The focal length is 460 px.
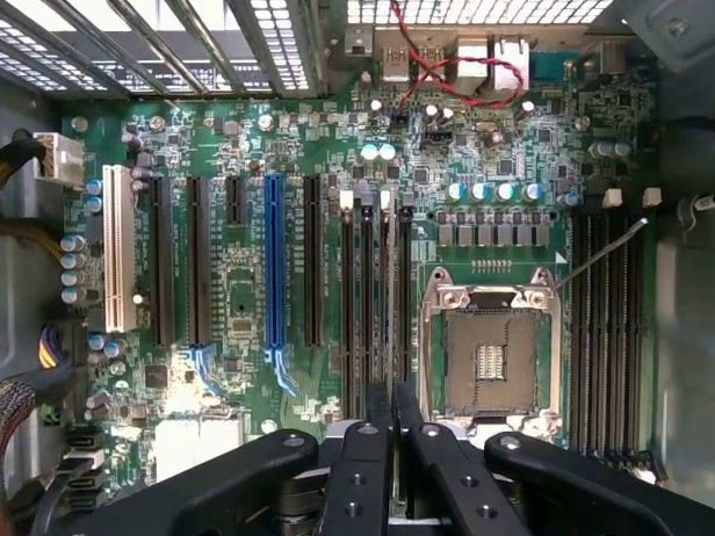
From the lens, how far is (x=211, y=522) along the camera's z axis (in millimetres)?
83

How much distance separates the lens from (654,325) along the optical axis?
9.92 inches

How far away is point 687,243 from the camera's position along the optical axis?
23.2 cm

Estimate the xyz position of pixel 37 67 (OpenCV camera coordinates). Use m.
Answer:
(-0.145, -0.091, 0.203)

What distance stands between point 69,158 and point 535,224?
24.6 centimetres

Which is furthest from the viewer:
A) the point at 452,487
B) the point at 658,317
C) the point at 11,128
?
the point at 658,317

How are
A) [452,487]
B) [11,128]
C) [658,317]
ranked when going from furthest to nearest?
[658,317] → [11,128] → [452,487]

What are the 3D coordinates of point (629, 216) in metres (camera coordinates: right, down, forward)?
(0.145, -0.028, 0.243)

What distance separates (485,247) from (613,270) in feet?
0.23

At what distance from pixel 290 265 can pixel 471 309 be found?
0.10m

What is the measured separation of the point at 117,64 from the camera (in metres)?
0.20

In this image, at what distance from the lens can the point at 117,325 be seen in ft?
0.77

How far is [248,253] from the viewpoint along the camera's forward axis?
248 mm

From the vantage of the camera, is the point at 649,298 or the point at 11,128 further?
the point at 649,298

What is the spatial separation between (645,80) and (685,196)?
0.228 ft

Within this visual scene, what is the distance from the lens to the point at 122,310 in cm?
23.2

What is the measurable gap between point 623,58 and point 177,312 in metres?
0.27

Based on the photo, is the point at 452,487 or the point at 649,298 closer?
the point at 452,487

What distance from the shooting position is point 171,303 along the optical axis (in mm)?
245

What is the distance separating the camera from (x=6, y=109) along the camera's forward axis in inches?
8.49

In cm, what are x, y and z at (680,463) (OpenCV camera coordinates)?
(16.7, 10.1, 23.4)

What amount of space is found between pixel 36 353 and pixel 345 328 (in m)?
0.16

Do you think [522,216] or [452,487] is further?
[522,216]
